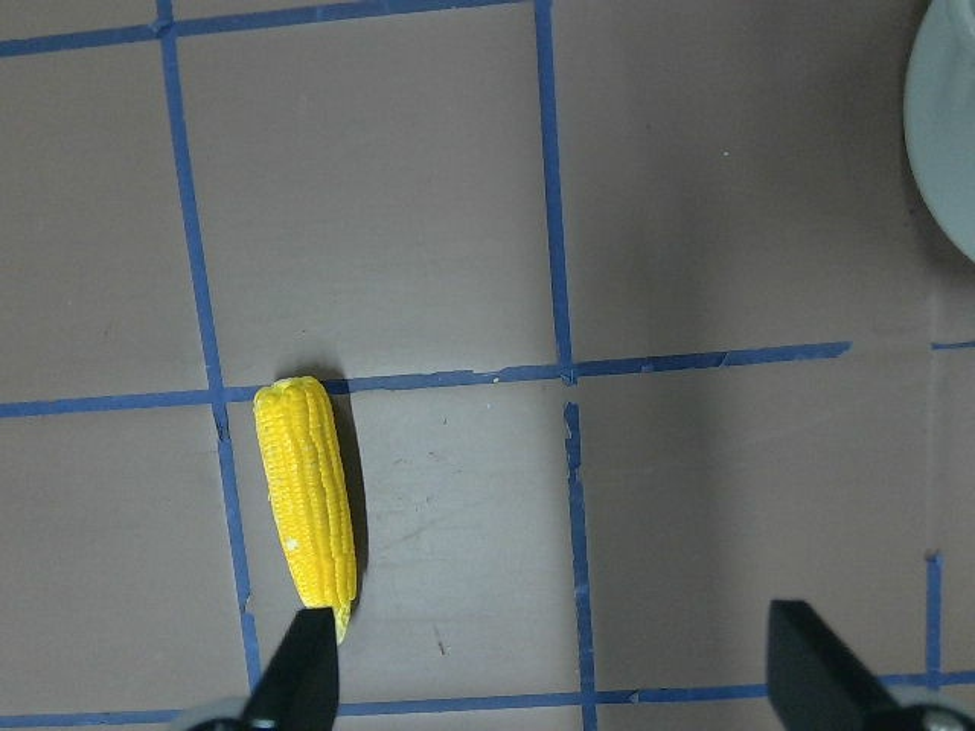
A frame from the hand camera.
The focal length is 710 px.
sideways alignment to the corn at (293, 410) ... Left: 14 centimeters.
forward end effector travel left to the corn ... 29 centimeters.
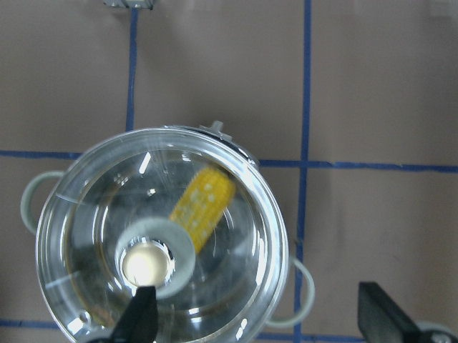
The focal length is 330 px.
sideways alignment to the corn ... Left: 5 centimeters.
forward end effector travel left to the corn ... 20 centimeters.
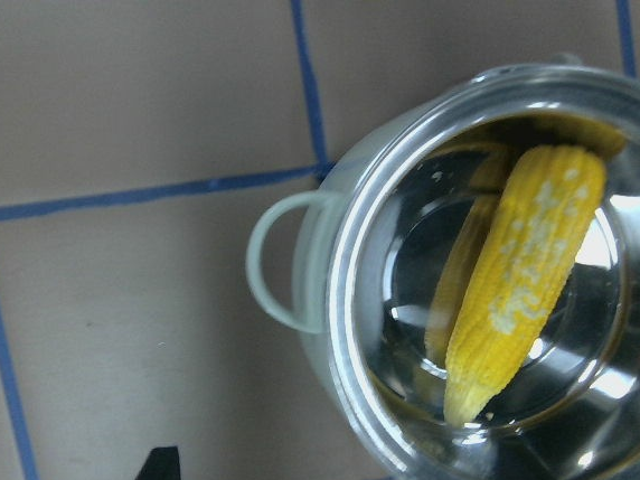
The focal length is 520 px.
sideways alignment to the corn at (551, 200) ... Right: 13 centimeters.
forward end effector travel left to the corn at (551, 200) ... 14 centimeters.
